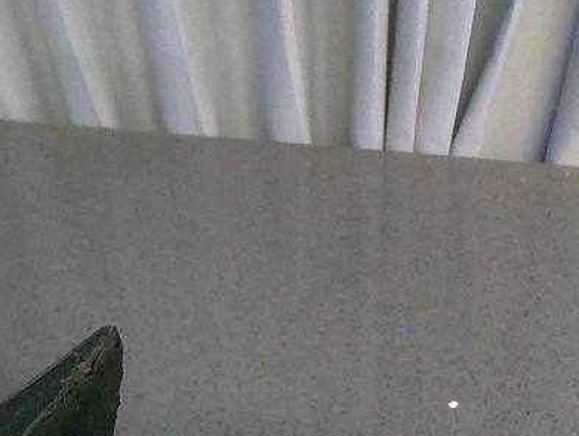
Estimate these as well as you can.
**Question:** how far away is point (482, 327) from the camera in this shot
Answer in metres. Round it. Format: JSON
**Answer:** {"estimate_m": 0.43}

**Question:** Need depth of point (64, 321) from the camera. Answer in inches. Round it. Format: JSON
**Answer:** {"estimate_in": 18}

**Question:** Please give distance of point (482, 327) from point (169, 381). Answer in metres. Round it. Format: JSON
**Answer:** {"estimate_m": 0.23}

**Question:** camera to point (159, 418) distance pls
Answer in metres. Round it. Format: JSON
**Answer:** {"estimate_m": 0.38}

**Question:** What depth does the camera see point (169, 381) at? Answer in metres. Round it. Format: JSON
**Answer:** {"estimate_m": 0.41}

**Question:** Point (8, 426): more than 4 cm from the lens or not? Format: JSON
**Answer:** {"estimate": true}

